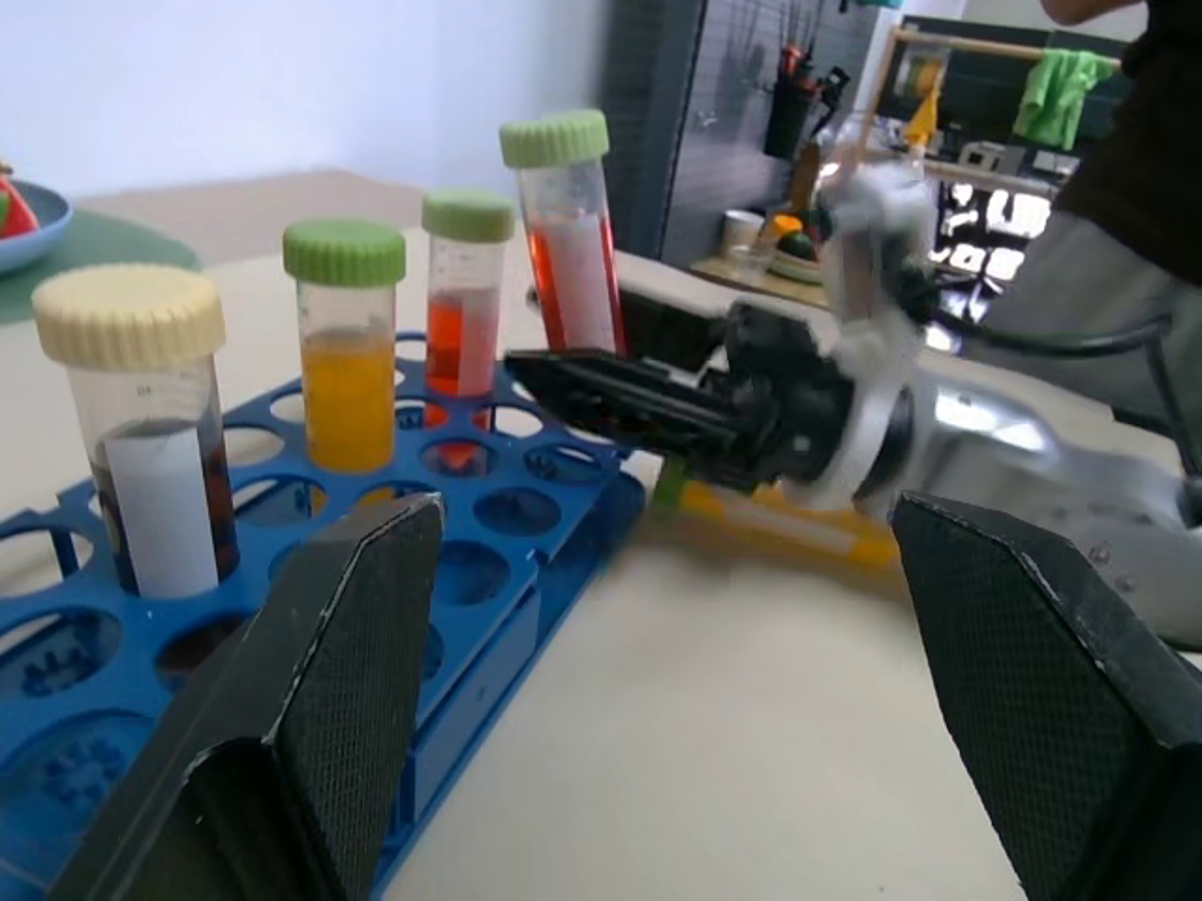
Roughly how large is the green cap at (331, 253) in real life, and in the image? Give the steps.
Actual size ≈ 3.4 cm
Opposite edges: (284, 253), (404, 253)
Size in the image = 404 − 284 = 120 px
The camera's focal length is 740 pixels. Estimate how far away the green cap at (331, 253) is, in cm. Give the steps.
Depth = focal length × actual size ÷ size in the image = 740 × 3.4 ÷ 120 = 21.0 cm
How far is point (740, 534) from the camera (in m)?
0.322
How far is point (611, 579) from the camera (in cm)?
28.5
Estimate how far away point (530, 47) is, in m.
1.010
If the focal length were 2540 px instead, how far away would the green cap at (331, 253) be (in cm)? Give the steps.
Depth = focal length × actual size ÷ size in the image = 2540 × 3.4 ÷ 120 = 72.0 cm
